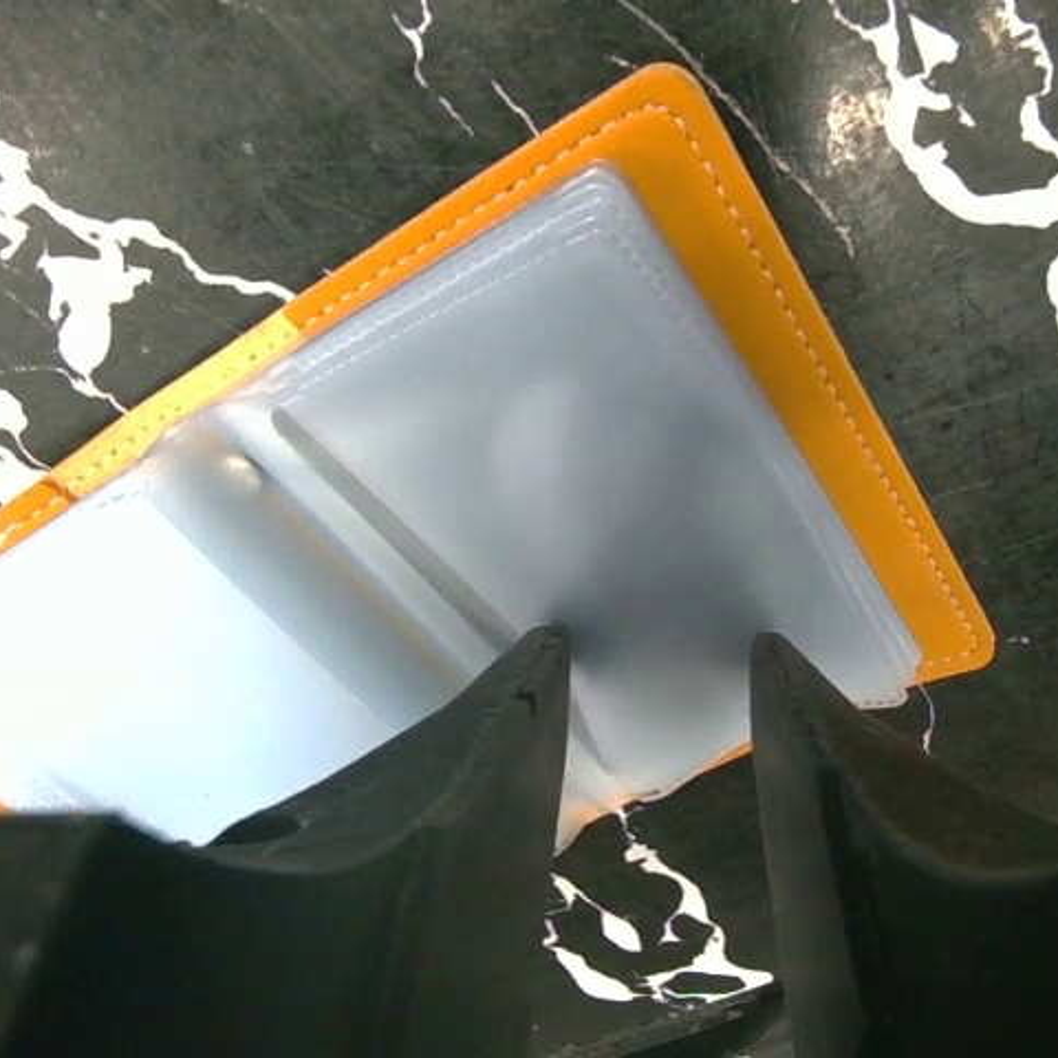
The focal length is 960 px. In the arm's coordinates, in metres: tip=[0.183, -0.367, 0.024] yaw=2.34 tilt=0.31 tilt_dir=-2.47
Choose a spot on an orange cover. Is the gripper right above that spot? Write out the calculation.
Orange cover: pixel (649, 131)
Going straight down, the gripper lands at: (653, 651)
Gap right in the picture ≈ 0.001 m
Gap up in the picture ≈ 0.076 m
Picture right, in the arm's axes = (cos(yaw), sin(yaw)) = (cos(2.34), sin(2.34)) = (-0.696, 0.718)
Picture up, in the arm's axes = (-sin(yaw), cos(yaw)) = (-0.718, -0.696)
Move = gap right × picture right + gap up × picture up = 0.001 × (-0.696, 0.718) + 0.076 × (-0.718, -0.696) = (-0.055, -0.052) m
New position = tip + move = (0.183, -0.367) + (-0.055, -0.052) = (0.128, -0.419) m
Length of the move = √((-0.055)² + (-0.052)²) = 0.076 m
Lined up (within 0.02 m)? 0.076 ≥ 0.02, so no
